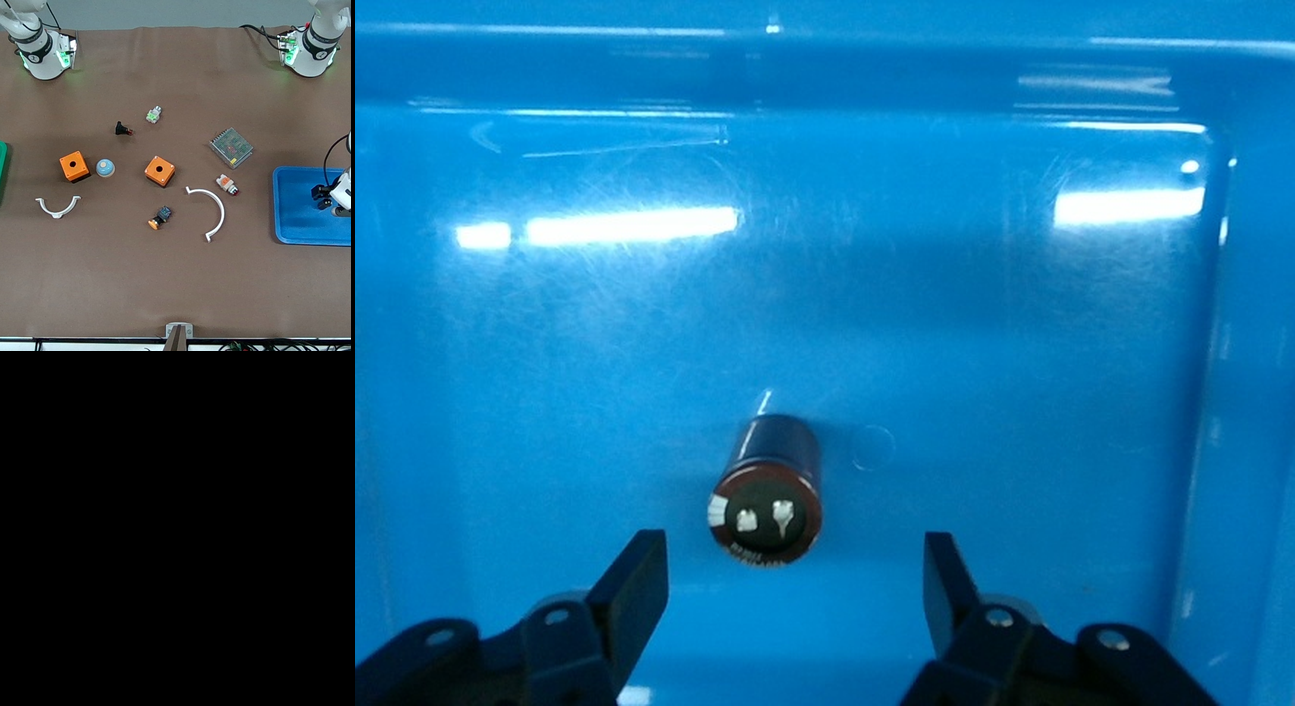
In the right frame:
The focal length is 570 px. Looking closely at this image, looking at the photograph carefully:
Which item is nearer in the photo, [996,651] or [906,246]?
[996,651]

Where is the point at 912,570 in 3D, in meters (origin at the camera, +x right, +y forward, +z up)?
(0.030, 0.203, -0.076)

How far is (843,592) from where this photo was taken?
0.668 feet

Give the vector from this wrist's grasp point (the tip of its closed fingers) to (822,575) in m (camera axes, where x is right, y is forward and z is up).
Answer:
(0.008, 0.038, -0.015)

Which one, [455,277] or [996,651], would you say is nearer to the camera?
[996,651]

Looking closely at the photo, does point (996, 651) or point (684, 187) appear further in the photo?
point (684, 187)

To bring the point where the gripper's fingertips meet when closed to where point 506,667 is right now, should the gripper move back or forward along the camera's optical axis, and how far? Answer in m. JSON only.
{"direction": "back", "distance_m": 0.061}

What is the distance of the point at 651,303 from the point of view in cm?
18.4

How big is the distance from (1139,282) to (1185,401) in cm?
4.5

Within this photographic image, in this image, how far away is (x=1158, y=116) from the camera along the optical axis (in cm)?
17.7

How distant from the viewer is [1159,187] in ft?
0.596

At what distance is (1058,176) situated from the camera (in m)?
0.180

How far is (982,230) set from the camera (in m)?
0.183

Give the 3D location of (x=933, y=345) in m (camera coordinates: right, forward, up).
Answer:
(0.034, 0.189, 0.004)

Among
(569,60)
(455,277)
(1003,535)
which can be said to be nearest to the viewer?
(569,60)

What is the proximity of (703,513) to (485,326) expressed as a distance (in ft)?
0.311

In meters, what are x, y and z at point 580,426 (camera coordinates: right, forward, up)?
(-0.084, 0.190, -0.023)

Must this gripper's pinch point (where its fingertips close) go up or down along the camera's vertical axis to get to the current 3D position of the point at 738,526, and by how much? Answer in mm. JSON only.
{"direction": "up", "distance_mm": 20}

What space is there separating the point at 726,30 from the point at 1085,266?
13.0 centimetres

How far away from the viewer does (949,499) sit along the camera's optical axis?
0.198m

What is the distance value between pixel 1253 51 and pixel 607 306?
0.199m

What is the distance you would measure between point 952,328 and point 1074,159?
0.065 metres

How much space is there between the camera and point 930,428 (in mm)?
194

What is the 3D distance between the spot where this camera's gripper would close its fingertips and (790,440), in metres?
0.039

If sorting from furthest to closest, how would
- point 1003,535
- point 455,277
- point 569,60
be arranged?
point 1003,535, point 455,277, point 569,60

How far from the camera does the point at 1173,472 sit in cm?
19.9

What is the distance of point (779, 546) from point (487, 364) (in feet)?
0.386
